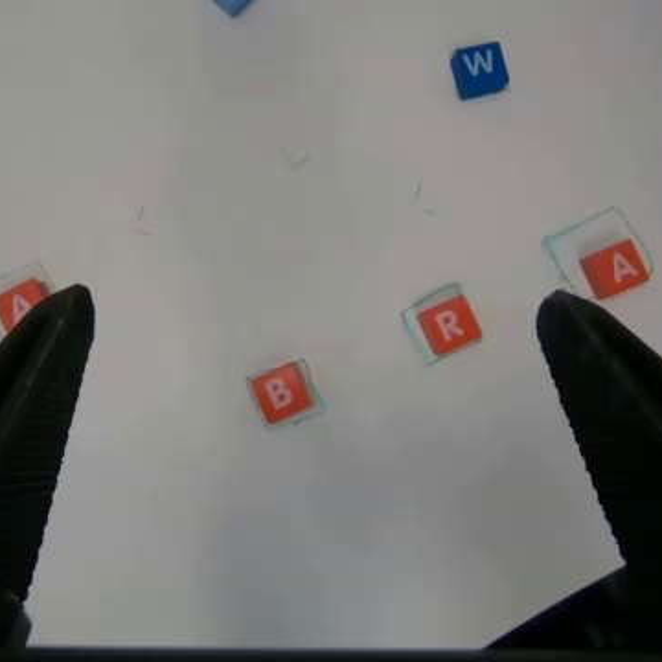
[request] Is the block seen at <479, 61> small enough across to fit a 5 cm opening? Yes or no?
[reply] yes
